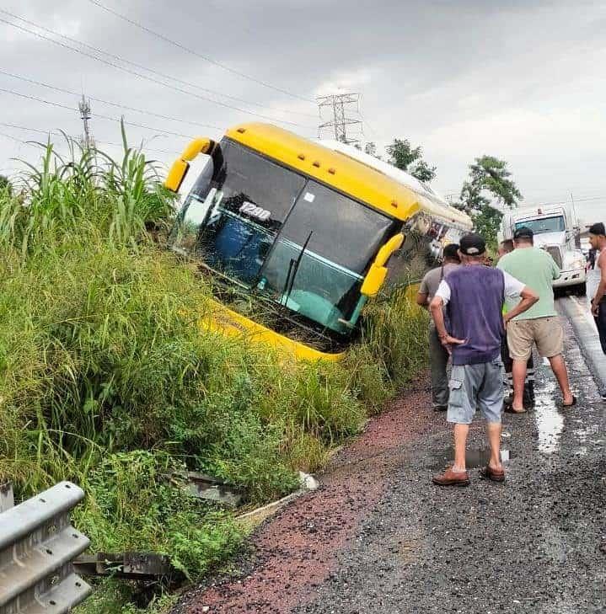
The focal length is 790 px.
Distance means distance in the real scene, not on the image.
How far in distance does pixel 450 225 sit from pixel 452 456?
8751 mm

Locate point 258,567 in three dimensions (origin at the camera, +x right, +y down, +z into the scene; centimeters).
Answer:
(-25, 148, 451)

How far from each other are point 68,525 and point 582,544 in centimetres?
284

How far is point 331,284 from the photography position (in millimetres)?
8648

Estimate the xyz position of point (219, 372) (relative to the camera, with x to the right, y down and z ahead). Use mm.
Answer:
(-660, 520, 6289)

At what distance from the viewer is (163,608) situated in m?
4.21

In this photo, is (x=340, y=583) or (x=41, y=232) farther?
(x=41, y=232)

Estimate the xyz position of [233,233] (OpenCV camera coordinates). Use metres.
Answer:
(-0.77, -0.82, 8.89)

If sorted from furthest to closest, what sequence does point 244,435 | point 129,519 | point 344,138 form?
point 344,138
point 244,435
point 129,519

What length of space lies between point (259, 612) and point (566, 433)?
3896 mm

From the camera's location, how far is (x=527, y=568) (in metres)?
4.10

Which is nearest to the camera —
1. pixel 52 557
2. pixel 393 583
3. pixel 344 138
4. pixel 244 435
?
pixel 52 557

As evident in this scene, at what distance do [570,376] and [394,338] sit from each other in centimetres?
225

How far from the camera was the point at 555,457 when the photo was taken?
6125 millimetres

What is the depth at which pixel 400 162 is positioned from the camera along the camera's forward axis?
4106 centimetres

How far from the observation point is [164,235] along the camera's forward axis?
8.80 metres

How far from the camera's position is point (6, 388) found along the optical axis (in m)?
5.04

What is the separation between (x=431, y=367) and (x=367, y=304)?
1046 millimetres

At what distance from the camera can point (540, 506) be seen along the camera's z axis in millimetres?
5055

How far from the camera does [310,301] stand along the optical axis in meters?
8.67

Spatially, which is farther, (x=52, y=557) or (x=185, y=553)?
(x=185, y=553)

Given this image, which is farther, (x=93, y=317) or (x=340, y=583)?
(x=93, y=317)

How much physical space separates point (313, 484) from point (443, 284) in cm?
182
